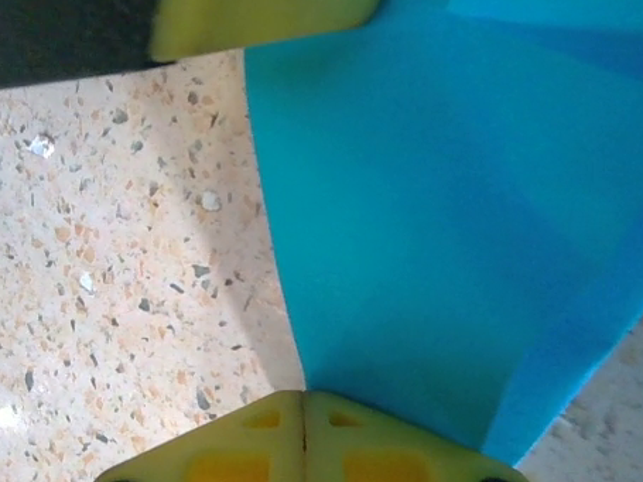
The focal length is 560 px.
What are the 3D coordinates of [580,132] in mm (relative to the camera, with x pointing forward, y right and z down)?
(66, 30, -13)

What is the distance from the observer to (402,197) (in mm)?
79

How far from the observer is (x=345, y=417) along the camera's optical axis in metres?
0.083

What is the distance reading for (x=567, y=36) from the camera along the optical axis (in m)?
0.065

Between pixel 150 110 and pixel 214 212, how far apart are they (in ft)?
0.085

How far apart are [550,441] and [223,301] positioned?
2.29 inches

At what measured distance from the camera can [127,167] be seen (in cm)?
11.4

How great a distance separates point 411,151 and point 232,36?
3.0 centimetres

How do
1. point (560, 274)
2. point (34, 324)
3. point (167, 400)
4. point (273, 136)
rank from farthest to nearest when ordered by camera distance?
point (34, 324) → point (167, 400) → point (273, 136) → point (560, 274)

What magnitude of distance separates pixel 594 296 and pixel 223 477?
52 mm

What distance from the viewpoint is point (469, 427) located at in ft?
0.253

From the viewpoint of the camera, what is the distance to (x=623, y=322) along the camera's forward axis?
2.73 inches

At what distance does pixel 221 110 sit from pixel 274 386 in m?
0.051

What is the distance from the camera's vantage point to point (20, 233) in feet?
0.441

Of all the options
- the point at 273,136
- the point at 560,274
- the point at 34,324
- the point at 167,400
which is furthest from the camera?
the point at 34,324

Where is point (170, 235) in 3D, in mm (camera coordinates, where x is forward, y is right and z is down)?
(109, -30, -1)

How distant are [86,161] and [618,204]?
0.103 metres

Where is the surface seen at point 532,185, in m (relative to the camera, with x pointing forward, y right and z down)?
(0.069, 0.026, -0.007)

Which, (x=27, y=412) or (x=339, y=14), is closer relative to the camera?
(x=339, y=14)

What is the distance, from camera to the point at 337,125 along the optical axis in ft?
0.274

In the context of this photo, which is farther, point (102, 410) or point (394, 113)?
point (102, 410)

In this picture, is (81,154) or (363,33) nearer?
(363,33)

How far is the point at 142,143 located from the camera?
111mm
